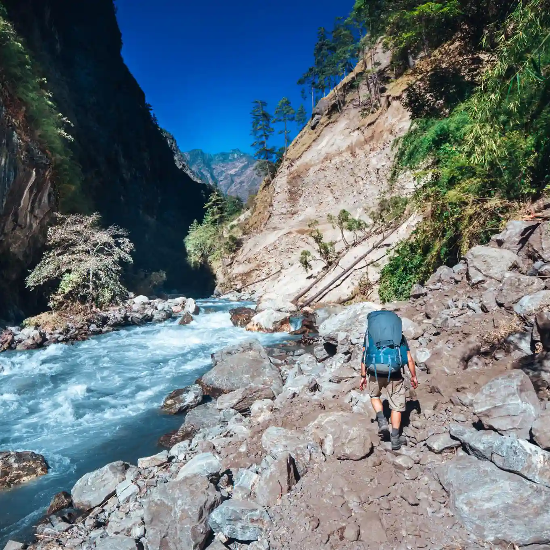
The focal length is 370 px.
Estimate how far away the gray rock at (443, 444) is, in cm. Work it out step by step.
Endpoints: (429, 450), (456, 439)
True size ≈ 28.5 cm
Size in pixels = sqrt((456 - 429)^2 + (450 - 439)^2) = 29 px
Distance from the camera = focal length * true size / size in pixels = 370 * 28.5 / 29 = 363.6 cm
